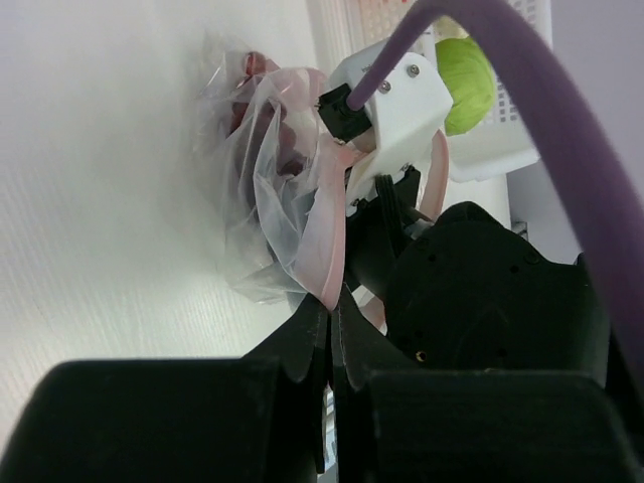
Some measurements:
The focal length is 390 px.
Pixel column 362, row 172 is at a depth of 17.9 cm.
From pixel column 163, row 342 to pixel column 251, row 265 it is 8.9 cm.
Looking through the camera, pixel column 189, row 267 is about 31.0 cm away.
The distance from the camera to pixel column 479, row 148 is 49.6 cm.
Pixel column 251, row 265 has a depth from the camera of 32.3 cm.
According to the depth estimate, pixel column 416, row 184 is 22.6 cm from the camera.
